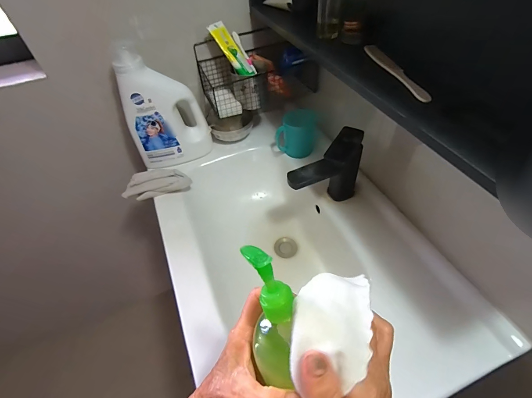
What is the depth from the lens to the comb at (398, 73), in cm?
43.6
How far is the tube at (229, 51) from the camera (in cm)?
70.1
